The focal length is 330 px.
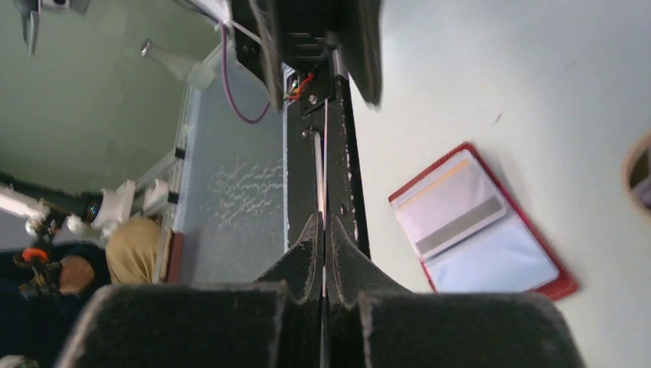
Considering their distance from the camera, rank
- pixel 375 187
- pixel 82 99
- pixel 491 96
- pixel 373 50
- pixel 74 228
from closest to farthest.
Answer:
pixel 373 50 → pixel 491 96 → pixel 375 187 → pixel 74 228 → pixel 82 99

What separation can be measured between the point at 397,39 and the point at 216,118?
48.0 cm

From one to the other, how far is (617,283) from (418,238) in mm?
149

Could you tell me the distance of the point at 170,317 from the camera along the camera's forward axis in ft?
0.10

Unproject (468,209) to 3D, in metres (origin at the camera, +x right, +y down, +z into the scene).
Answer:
(0.126, 0.023, 0.298)

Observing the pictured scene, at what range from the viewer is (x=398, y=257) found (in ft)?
1.15

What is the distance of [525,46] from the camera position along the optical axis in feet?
1.06

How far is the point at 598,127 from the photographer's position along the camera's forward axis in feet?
0.86

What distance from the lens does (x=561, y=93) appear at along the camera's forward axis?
288 mm

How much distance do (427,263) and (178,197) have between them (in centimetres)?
65.1

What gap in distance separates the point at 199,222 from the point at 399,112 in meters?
0.47

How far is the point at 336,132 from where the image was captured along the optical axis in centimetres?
47.4

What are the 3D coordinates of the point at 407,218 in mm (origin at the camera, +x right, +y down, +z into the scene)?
(79, 35, 334)

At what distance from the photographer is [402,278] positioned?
341mm

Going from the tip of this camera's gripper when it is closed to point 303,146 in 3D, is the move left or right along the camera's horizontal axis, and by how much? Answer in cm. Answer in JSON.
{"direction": "left", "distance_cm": 3.7}

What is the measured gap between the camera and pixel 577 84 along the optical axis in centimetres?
28.2

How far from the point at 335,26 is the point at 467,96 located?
19.8cm

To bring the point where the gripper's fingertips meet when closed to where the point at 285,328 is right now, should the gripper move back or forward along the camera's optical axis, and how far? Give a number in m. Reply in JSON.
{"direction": "back", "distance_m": 0.112}

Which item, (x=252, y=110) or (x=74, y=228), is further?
(x=74, y=228)

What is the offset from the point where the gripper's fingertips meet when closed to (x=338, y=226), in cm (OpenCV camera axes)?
(0.5, -0.1, -2.3)

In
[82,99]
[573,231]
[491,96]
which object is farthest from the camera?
[82,99]

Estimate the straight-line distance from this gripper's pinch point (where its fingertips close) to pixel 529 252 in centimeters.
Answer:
20.0

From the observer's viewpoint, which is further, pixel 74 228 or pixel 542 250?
pixel 74 228

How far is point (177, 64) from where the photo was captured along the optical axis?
0.82 metres

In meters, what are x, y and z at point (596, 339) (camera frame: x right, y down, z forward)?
(0.186, 0.108, 0.227)

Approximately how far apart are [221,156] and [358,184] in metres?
0.38
